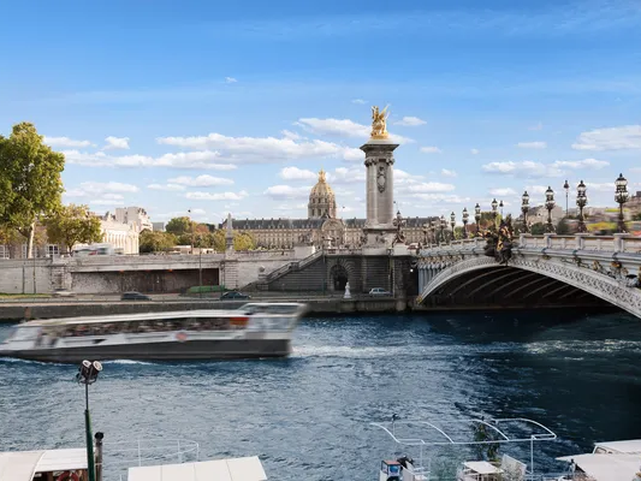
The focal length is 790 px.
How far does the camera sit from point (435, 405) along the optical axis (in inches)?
1277

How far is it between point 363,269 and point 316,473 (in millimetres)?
54258

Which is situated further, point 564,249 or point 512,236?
point 512,236

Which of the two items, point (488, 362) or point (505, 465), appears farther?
point (488, 362)

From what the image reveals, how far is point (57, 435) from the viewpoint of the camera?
1106 inches

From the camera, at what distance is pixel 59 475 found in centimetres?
1902

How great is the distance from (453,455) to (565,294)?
44156 mm

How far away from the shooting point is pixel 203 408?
107ft

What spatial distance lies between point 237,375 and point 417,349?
12292 mm

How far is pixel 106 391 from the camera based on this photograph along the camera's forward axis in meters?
36.3

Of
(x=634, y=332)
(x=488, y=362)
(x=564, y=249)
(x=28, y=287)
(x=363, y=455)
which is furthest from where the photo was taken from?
(x=28, y=287)

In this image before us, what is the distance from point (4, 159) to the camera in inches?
2932

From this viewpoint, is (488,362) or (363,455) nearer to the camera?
(363,455)

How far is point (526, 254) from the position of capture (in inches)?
1641

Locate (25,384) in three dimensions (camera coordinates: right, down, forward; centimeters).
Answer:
(-1428, 697, 3831)

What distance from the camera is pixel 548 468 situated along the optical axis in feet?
77.6

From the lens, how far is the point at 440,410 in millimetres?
31587

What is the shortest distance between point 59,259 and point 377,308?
32.3 m

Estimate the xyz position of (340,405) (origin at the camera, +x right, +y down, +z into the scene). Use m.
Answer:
(0.85, 6.88, 33.04)

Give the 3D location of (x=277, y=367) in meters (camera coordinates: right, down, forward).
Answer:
(-2.34, 6.86, 42.85)

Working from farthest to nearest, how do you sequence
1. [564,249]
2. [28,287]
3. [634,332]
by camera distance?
[28,287]
[634,332]
[564,249]

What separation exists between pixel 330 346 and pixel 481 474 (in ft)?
98.9

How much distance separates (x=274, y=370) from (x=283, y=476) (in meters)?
18.3
